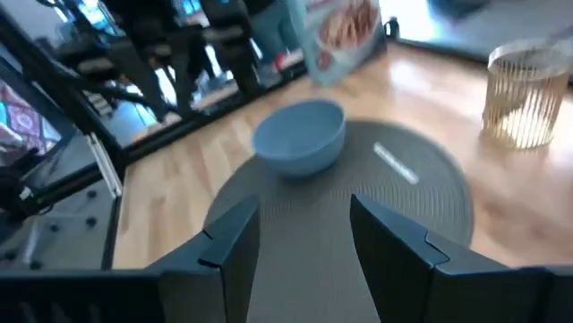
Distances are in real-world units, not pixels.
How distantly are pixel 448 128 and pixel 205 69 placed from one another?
362 millimetres

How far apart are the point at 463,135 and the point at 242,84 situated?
0.491m

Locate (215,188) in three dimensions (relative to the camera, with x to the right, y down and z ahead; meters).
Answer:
(-0.127, 0.049, 0.521)

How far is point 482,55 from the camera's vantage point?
1.757 feet

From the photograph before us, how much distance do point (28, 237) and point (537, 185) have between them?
289.3 centimetres

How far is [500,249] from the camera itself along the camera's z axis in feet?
0.947

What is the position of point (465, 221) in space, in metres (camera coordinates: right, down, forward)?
(0.200, 0.067, 0.322)

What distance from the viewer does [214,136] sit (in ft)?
2.202

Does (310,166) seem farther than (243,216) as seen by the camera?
Yes

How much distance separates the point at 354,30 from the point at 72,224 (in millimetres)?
2352

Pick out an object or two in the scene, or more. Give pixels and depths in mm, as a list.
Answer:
- small blue bowl [300, 135]: 513 mm
- metal spoon [393, 163]: 425 mm

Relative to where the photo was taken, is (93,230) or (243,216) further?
(93,230)

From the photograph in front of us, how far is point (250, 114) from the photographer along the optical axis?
0.698 meters

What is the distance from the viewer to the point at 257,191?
1.569ft

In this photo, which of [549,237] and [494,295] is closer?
[494,295]

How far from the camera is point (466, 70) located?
53.8 cm

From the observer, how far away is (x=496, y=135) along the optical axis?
0.390 metres

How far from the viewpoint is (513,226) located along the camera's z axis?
0.990 feet
